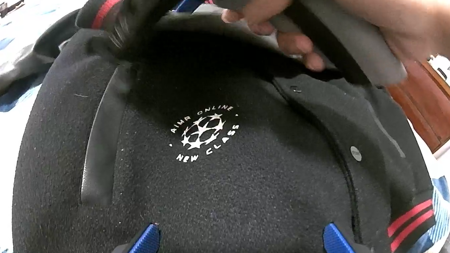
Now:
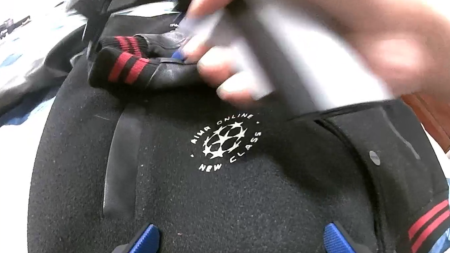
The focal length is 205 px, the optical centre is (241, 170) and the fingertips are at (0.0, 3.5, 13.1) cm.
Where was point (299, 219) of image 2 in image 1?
[271, 211]
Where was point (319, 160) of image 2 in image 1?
[297, 153]
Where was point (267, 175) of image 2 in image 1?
[240, 169]
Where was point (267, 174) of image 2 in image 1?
[240, 168]
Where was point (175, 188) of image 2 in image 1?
[152, 176]
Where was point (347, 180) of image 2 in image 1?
[325, 174]
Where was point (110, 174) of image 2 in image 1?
[90, 158]
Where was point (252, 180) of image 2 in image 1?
[225, 173]
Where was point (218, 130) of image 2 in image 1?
[197, 121]
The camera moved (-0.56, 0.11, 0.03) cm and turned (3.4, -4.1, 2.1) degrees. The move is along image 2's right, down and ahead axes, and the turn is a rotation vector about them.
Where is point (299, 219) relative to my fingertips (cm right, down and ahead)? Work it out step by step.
Match in image 1: (271, 211)
Lens distortion: small
With the camera's turn undone = (271, 211) rotated by (-3.4, 4.1, -2.1) degrees = (288, 223)
Disparity in x = 288 - 299 = -11 px
Pixels from centre = 288 - 241 = 47 px
Depth = (focal length * move right - pixels from centre * move ahead) / disparity = (205 * (-0.56) - 47 * 0.03) / (-11) = (-114.8 - 1.41) / (-11) = -116.21 / (-11) = 10.6 cm
Right of the camera ≈ 3.1 cm
Down from the camera ≈ 2.6 cm
From the fingertips = (right, down, depth) - fingertips = (3.1, 2.6, 10.6) - (0.0, 3.5, 13.1) = (3.1, -0.9, -2.5) cm
Between the fingers? maybe
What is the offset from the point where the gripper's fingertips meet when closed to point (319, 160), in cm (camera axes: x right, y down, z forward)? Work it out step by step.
Match in image 1: (297, 153)
Lens distortion: small
With the camera's turn undone = (297, 153) rotated by (-3.4, 4.1, -2.1) degrees = (312, 163)
Disparity in x = 312 - 319 = -7 px, too small to triangulate
Estimated depth ≈ 13.9 cm
Right of the camera ≈ 5.6 cm
Down from the camera ≈ -0.8 cm
From the fingertips = (right, down, depth) - fingertips = (5.6, -0.8, 13.9) - (0.0, 3.5, 13.1) = (5.6, -4.3, 0.8) cm
Between the fingers? no
